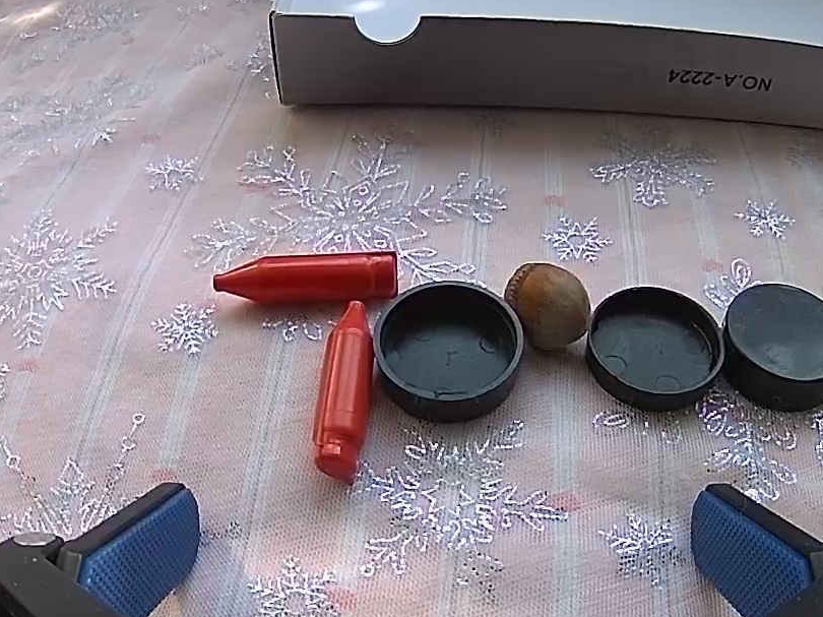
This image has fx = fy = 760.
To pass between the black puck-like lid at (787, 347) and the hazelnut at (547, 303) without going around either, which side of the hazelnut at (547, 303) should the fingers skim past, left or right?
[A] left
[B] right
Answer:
B
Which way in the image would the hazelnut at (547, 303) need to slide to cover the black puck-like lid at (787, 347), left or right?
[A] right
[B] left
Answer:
A
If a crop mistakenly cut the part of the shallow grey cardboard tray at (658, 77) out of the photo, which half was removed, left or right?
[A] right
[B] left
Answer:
A
